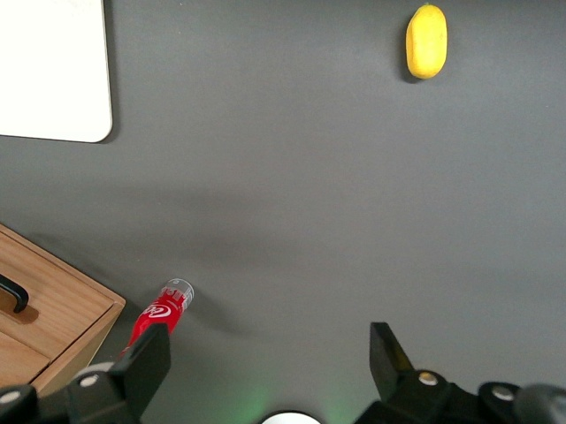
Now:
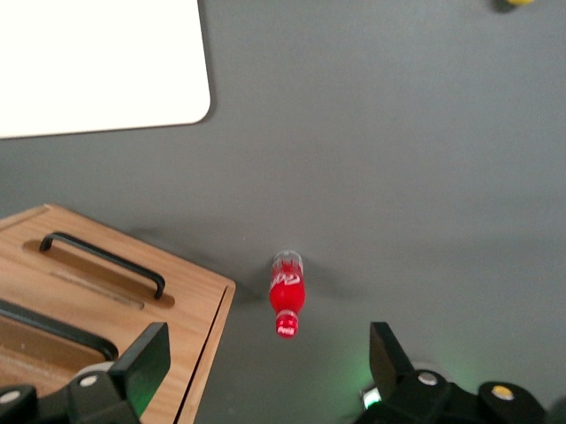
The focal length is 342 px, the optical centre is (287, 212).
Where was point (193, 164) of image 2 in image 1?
[92, 182]
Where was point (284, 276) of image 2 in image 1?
[154, 307]
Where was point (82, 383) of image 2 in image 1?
on the gripper
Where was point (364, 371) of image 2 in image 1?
[255, 407]
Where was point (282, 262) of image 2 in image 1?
[165, 291]
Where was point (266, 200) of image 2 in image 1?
[162, 226]
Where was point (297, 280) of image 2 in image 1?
[167, 313]
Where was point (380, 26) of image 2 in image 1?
[284, 76]
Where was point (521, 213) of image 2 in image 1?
[417, 279]
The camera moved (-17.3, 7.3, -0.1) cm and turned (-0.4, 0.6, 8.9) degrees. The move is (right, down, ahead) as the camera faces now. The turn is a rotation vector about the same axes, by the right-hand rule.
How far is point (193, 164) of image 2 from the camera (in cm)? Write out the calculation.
In image 1: (92, 182)
Lens distortion: small
Without the rotation = (92, 182) rotated by (0.4, -0.6, -8.9) degrees = (85, 210)
Parallax in x = 85 − 193 = -108 px
Pixels from centre = 85 − 287 = -202 px
Depth = (focal length × move right − pixels from centre × move ahead) ÷ parallax = (342 × (-17.3) − (-202) × (-0.1)) ÷ (-108) = (-5916.6 − 20.2) ÷ (-108) = -5936.8 ÷ (-108) = 55.0 cm
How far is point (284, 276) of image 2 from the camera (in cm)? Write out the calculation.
In image 1: (154, 307)
Lens distortion: small
Without the rotation = (154, 307) rotated by (0.4, -0.6, -8.9) degrees = (166, 325)
Parallax in x = 166 − 284 = -118 px
Pixels from centre = 166 − 287 = -121 px
Depth = (focal length × move right − pixels from centre × move ahead) ÷ parallax = (342 × (-17.3) − (-121) × (-0.1)) ÷ (-118) = (-5916.6 − 12.1) ÷ (-118) = -5928.7 ÷ (-118) = 50.2 cm
